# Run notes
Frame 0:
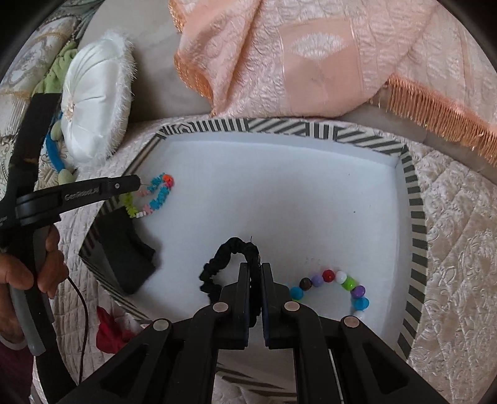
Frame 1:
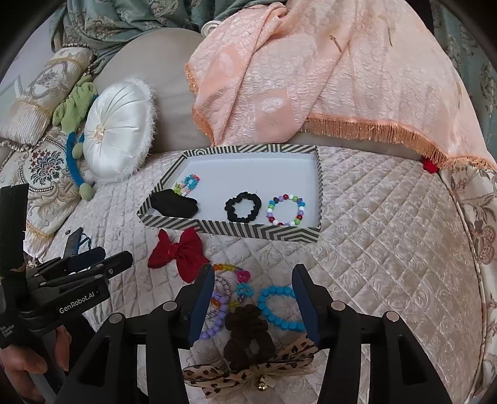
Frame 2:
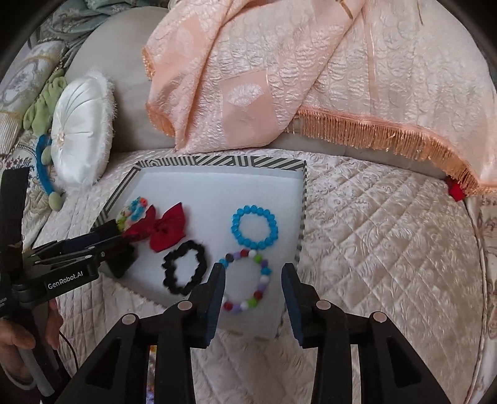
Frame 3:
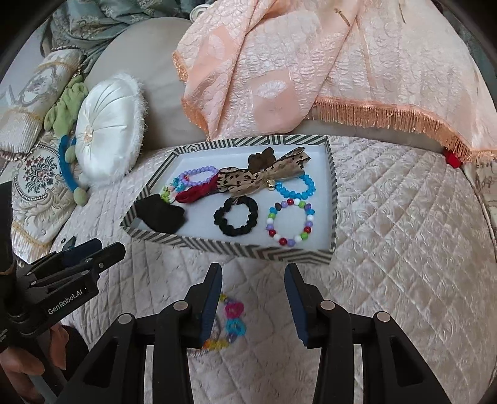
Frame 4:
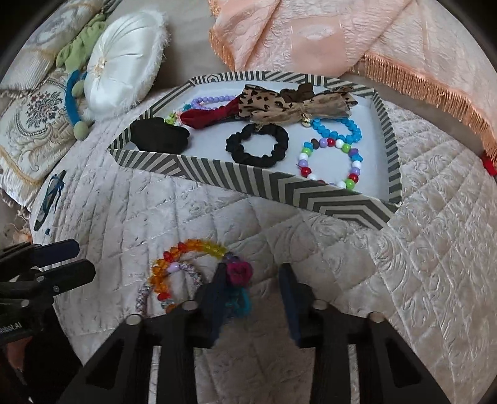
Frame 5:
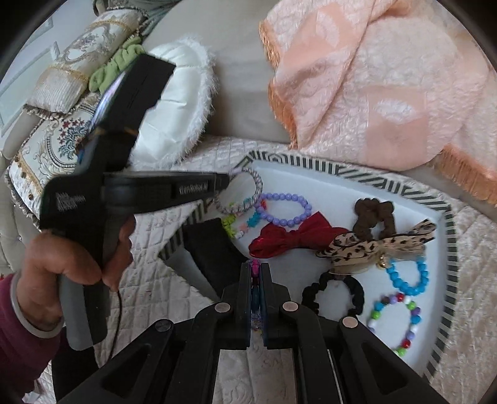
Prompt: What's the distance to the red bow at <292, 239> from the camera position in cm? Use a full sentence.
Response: The z-distance from the camera to the red bow at <292, 239> is 20.6 cm.

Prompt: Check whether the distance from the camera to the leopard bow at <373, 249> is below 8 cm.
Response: No.

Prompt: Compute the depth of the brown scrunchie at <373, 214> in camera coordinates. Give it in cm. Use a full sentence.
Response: The image puts the brown scrunchie at <373, 214> at a depth of 19.7 cm.

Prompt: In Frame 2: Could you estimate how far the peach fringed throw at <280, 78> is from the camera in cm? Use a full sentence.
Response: The depth at the peach fringed throw at <280, 78> is 22.0 cm.

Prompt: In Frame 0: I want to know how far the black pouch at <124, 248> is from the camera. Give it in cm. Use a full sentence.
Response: The estimated depth of the black pouch at <124, 248> from the camera is 16.3 cm.

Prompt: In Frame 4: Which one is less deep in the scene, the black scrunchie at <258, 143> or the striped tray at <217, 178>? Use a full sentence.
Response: Of the black scrunchie at <258, 143> and the striped tray at <217, 178>, the lower depth value goes to the striped tray.

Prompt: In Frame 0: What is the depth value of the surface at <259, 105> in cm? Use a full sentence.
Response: The surface at <259, 105> lies at roughly 24.1 cm from the camera.

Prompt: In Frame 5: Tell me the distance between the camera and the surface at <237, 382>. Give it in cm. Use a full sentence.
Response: The surface at <237, 382> is at a depth of 13.9 cm.

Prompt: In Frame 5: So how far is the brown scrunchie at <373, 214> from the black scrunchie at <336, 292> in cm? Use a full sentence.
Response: The direct distance between the brown scrunchie at <373, 214> and the black scrunchie at <336, 292> works out to 10.3 cm.

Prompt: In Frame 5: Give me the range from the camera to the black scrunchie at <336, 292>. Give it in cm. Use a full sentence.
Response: The black scrunchie at <336, 292> lies at roughly 17.3 cm from the camera.

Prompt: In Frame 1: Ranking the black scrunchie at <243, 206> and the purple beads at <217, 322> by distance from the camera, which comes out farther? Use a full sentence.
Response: Given the black scrunchie at <243, 206> and the purple beads at <217, 322>, the farther one from the lens is the black scrunchie.

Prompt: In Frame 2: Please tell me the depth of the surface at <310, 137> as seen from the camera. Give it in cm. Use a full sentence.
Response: Seen from the camera, the surface at <310, 137> lies at a depth of 29.9 cm.

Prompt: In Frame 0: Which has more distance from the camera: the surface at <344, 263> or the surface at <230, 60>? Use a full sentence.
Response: Between the surface at <230, 60> and the surface at <344, 263>, the greater distance from the camera belongs to the surface at <230, 60>.

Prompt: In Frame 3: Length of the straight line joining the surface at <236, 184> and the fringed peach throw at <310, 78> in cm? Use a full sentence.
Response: A string stretched from the surface at <236, 184> to the fringed peach throw at <310, 78> would measure 24.8 cm.

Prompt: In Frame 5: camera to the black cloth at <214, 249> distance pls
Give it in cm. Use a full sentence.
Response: By my estimate, the black cloth at <214, 249> is 21.3 cm from the camera.

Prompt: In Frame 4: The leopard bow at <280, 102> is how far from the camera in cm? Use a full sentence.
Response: The camera sees the leopard bow at <280, 102> at a depth of 18.8 cm.

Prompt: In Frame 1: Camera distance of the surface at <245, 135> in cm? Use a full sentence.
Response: The image puts the surface at <245, 135> at a depth of 46.8 cm.

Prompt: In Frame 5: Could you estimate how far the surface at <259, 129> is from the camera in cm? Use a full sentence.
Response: Looking through the camera, the surface at <259, 129> is about 43.5 cm away.

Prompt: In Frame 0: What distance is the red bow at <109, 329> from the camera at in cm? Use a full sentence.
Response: From where the picture was taken, the red bow at <109, 329> is about 12.5 cm away.

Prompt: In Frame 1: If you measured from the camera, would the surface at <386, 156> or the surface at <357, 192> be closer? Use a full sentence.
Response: In the depth comparison of the surface at <386, 156> and the surface at <357, 192>, the closer one is the surface at <357, 192>.

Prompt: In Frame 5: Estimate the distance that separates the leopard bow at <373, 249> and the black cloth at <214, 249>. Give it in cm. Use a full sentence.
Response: The straight-line distance between the leopard bow at <373, 249> and the black cloth at <214, 249> is 17.4 cm.

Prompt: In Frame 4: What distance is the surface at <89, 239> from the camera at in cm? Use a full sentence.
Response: In camera coordinates, the surface at <89, 239> has a depth of 16.6 cm.

